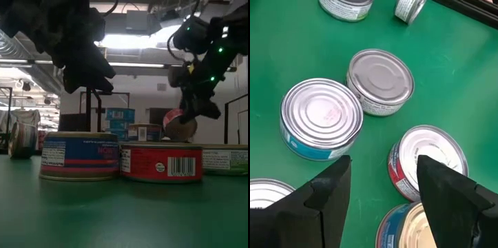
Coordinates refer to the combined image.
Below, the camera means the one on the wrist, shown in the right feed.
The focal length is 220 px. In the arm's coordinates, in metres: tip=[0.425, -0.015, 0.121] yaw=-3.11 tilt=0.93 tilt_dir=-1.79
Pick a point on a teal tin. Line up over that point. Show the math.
Teal tin: pixel (322, 118)
Going straight down, the gripper lands at: (335, 211)
Offset right in the picture ≈ -0.026 m
Offset up in the picture ≈ 0.079 m
Picture right, in the arm's axes = (cos(yaw), sin(yaw)) = (cos(-3.11), sin(-3.11)) = (-1.000, -0.032)
Picture up, in the arm's axes = (-sin(yaw), cos(yaw)) = (0.032, -1.000)
Move = offset right × picture right + offset up × picture up = -0.026 × (-1.000, -0.032) + 0.079 × (0.032, -1.000) = (0.029, -0.078) m
Goal = tip + move = (0.425, -0.015) + (0.029, -0.078) = (0.454, -0.093) m
Length of the move = √(0.029² + (-0.078)²) = 0.083 m
Already lined up (within 0.02 m)? 0.083 ≥ 0.02, so no
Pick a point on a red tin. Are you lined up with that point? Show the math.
Red tin: pixel (434, 145)
Going straight down, the gripper lands at: (335, 211)
Offset right in the picture ≈ 0.099 m
Offset up in the picture ≈ 0.068 m
Picture right, in the arm's axes = (cos(yaw), sin(yaw)) = (cos(-3.11), sin(-3.11)) = (-1.000, -0.032)
Picture up, in the arm's axes = (-sin(yaw), cos(yaw)) = (0.032, -1.000)
Move = offset right × picture right + offset up × picture up = 0.099 × (-1.000, -0.032) + 0.068 × (0.032, -1.000) = (-0.097, -0.071) m
Goal = tip + move = (0.425, -0.015) + (-0.097, -0.071) = (0.328, -0.086) m
Length of the move = √((-0.097)² + (-0.071)²) = 0.120 m
Lined up (within 0.02 m)? 0.120 ≥ 0.02, so no
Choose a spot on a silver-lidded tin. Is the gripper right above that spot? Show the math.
Silver-lidded tin: pixel (380, 76)
Going straight down, the gripper lands at: (335, 211)
Offset right in the picture ≈ 0.039 m
Offset up in the picture ≈ 0.155 m
Picture right, in the arm's axes = (cos(yaw), sin(yaw)) = (cos(-3.11), sin(-3.11)) = (-1.000, -0.032)
Picture up, in the arm's axes = (-sin(yaw), cos(yaw)) = (0.032, -1.000)
Move = offset right × picture right + offset up × picture up = 0.039 × (-1.000, -0.032) + 0.155 × (0.032, -1.000) = (-0.034, -0.156) m
Goal = tip + move = (0.425, -0.015) + (-0.034, -0.156) = (0.391, -0.171) m
Length of the move = √((-0.034)² + (-0.156)²) = 0.160 m
Lined up (within 0.02 m)? 0.160 ≥ 0.02, so no
